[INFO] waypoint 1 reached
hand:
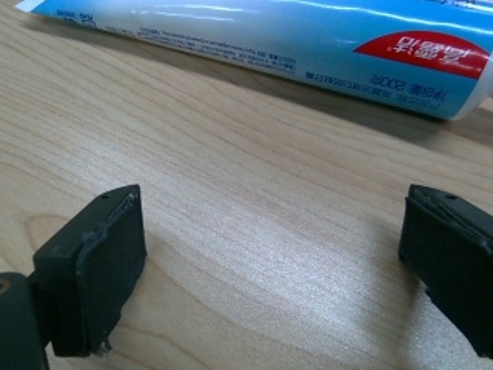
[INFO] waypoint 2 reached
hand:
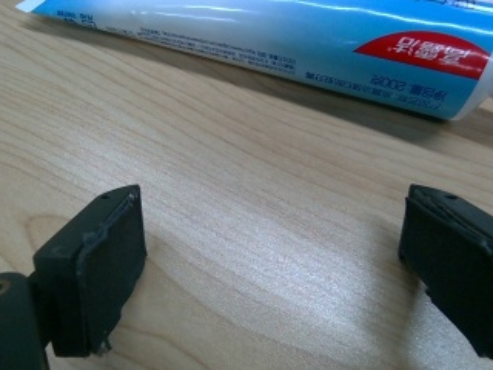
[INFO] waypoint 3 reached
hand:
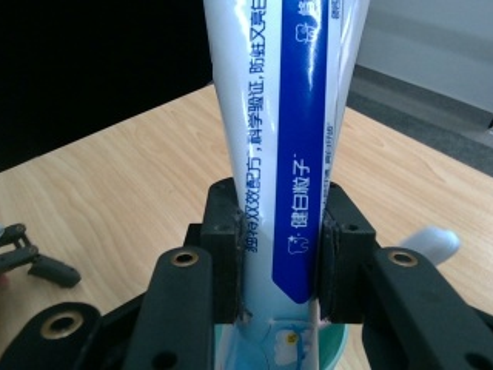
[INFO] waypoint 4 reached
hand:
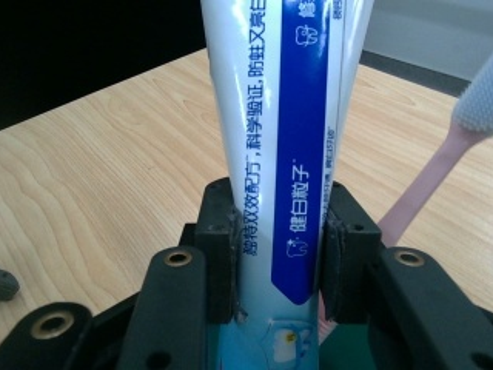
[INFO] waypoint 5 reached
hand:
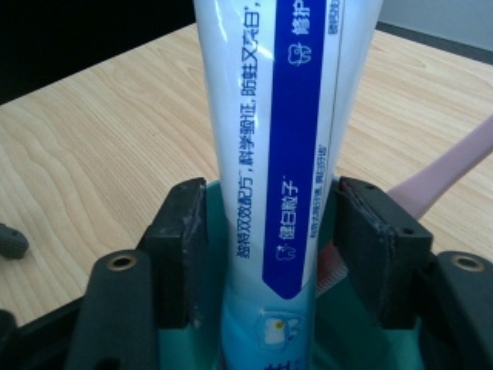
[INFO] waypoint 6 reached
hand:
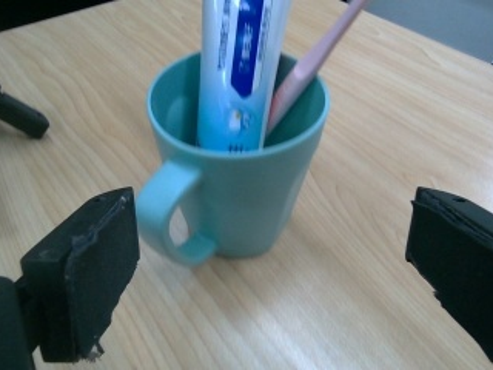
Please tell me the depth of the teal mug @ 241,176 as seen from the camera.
0.145 m
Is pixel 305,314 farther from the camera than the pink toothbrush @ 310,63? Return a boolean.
true
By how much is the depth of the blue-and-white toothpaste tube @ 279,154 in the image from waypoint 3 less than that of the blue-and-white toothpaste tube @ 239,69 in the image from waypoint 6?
0.077 m
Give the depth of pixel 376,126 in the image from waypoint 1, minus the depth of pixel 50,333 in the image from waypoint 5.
0.067 m
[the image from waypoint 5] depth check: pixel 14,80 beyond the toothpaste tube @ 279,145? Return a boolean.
true
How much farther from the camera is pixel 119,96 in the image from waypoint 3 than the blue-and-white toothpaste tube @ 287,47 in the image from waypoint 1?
0.560 m
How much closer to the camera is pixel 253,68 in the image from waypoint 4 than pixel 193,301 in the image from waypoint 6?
0.122 m
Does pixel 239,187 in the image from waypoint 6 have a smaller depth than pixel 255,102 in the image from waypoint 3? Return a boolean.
false
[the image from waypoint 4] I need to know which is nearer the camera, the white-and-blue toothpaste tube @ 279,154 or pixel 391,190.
the white-and-blue toothpaste tube @ 279,154
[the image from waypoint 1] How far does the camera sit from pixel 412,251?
0.085 m
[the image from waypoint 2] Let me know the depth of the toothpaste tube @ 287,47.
0.119 m
